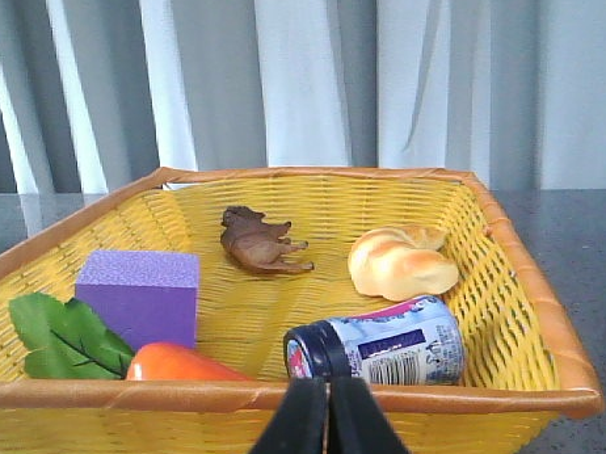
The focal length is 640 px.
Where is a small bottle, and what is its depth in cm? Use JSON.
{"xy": [402, 344], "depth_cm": 30.9}
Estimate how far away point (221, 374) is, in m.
0.296
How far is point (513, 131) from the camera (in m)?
0.726
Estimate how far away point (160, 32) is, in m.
0.706
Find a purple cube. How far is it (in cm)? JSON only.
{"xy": [142, 291], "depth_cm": 33.0}
